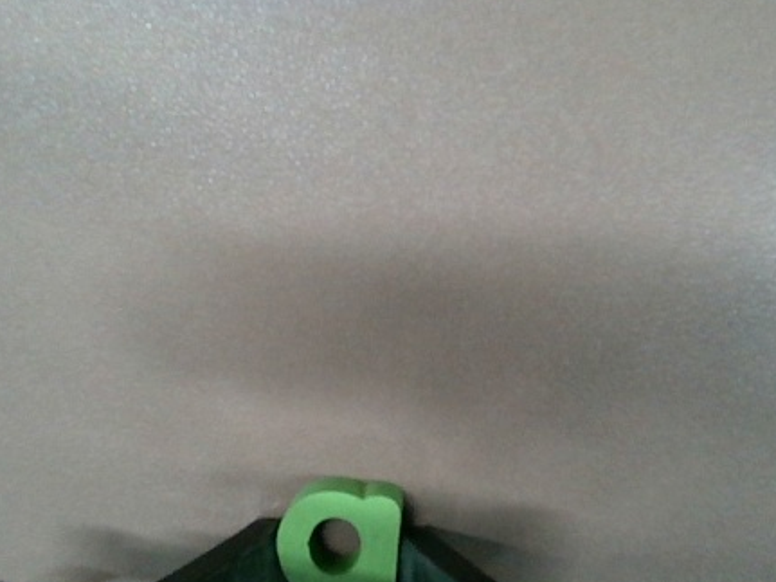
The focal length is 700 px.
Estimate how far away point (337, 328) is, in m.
0.14
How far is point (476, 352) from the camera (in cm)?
13.7
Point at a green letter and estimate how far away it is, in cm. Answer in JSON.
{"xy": [359, 579], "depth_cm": 13.5}
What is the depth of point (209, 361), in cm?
13.8
